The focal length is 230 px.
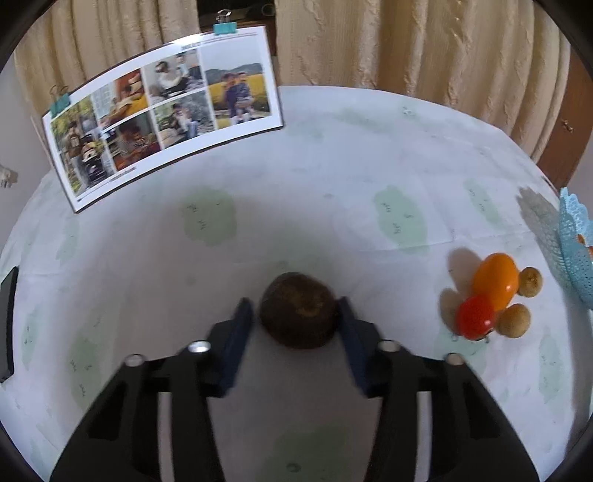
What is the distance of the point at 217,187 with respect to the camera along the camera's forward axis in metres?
0.191

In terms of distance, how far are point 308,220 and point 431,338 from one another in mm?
117

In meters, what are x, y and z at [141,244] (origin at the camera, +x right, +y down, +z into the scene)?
(-0.123, 0.000, 0.154)

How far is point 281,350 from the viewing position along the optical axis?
0.111 meters

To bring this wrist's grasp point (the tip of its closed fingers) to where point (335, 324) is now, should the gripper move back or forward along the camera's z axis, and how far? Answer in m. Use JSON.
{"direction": "back", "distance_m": 0.022}

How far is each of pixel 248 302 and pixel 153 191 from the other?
166 mm

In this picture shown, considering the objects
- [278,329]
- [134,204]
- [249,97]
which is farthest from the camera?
[249,97]

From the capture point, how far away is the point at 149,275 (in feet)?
0.452

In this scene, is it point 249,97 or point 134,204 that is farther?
point 249,97

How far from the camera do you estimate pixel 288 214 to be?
168mm

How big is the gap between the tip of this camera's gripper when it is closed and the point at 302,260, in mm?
29

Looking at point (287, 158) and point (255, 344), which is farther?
point (287, 158)

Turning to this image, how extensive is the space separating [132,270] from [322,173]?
18.0 cm

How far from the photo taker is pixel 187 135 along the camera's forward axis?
21.3 cm

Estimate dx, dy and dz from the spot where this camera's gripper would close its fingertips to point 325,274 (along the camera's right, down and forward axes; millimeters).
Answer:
(19, -16, 8)

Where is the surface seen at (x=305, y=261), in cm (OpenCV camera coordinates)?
(0.7, 1.1, 14.4)

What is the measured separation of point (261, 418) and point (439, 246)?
166 millimetres

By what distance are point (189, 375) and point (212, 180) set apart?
175 millimetres

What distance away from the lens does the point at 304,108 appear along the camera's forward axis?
289mm

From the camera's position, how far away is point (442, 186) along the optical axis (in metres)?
0.192

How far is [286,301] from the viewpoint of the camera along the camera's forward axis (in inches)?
4.15

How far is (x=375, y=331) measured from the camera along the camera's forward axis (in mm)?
87

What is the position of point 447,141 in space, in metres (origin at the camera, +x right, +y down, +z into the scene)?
(0.227, -0.152, 0.255)

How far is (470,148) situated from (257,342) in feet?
1.247

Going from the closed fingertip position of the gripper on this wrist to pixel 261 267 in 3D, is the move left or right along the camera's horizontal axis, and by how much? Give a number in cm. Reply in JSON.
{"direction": "left", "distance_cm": 2.1}

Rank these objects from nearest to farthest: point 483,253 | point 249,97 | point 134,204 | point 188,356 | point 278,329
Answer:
point 188,356
point 278,329
point 483,253
point 134,204
point 249,97

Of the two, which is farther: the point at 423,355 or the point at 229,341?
the point at 423,355
